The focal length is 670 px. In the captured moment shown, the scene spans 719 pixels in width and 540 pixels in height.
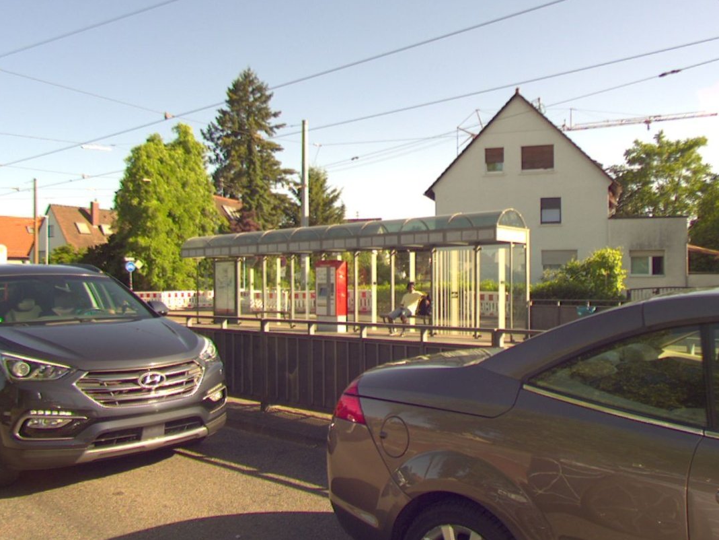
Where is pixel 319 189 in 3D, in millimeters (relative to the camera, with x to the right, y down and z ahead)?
(-3864, -7537, 64997)

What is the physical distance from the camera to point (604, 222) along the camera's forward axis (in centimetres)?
3448

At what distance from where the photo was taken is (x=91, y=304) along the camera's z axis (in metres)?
7.19

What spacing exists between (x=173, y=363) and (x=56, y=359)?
0.81 metres

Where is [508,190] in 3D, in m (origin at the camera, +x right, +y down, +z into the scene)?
(8.08, -4.21, 36.10)

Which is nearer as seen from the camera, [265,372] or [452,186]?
[265,372]

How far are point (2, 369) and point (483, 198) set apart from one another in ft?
109

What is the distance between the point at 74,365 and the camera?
4809 millimetres

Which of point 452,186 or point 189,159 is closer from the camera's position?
point 452,186

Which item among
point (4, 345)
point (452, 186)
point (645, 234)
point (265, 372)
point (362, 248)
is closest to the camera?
point (4, 345)

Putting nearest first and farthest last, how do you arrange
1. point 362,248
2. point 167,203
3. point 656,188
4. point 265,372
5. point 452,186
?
point 265,372 < point 362,248 < point 452,186 < point 167,203 < point 656,188

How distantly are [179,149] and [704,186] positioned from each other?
40.4 meters

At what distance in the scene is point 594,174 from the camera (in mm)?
34710

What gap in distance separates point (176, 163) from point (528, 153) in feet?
83.4

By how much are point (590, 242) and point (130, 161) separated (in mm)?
30279

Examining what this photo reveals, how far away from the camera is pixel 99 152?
123 ft

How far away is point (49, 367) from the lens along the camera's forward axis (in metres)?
4.85

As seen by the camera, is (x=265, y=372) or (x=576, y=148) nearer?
(x=265, y=372)

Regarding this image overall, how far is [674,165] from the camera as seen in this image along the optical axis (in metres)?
52.5

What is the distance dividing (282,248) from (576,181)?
2109 centimetres

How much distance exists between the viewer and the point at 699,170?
51130 millimetres

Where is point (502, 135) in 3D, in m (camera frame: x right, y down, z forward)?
(7.84, -7.12, 36.26)

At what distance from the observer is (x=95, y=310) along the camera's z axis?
7185mm
